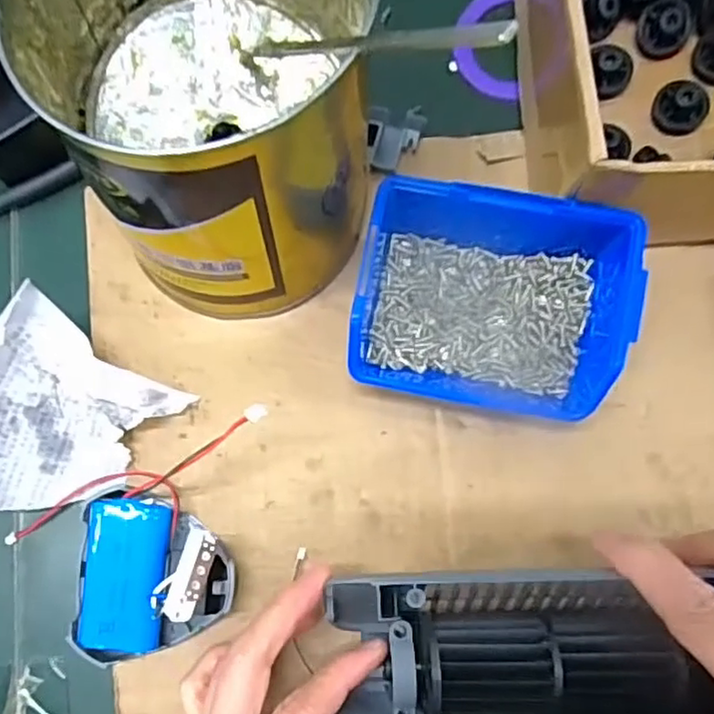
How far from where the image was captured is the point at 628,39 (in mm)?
366

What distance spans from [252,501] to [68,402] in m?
0.098

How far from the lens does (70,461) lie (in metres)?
0.294

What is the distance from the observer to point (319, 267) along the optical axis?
0.316 metres

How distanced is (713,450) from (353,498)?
166 mm

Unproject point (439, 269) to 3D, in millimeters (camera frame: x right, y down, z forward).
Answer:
(35, -35, 319)

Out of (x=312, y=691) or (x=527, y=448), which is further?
(x=527, y=448)

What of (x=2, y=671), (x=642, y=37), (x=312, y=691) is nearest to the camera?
(x=312, y=691)

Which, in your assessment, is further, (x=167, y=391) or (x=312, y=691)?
(x=167, y=391)

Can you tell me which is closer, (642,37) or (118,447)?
(118,447)

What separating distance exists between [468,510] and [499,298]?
9.8cm

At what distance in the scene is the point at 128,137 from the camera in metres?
0.293

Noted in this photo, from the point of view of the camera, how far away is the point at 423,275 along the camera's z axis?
0.318m

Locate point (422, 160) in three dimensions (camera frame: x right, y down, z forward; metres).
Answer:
(0.028, -0.089, 0.347)

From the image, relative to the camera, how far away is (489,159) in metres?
0.348

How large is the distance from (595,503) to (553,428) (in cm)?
3.9

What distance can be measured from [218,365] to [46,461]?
95 millimetres

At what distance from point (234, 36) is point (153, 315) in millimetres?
123

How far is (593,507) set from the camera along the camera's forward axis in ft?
0.991

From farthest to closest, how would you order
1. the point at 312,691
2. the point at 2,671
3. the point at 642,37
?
1. the point at 642,37
2. the point at 2,671
3. the point at 312,691

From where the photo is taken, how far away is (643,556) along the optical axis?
236 mm

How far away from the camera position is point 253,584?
0.285 m

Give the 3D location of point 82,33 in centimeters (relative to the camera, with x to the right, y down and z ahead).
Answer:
(-11.1, -12.3, 27.7)
